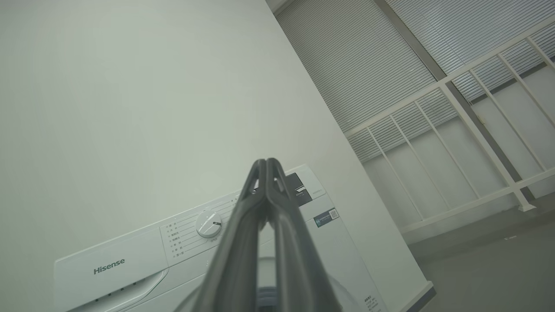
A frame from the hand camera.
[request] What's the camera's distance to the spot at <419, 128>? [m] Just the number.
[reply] 1.75
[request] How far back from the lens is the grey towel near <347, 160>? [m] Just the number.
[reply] no grey towel in view
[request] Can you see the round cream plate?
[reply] no
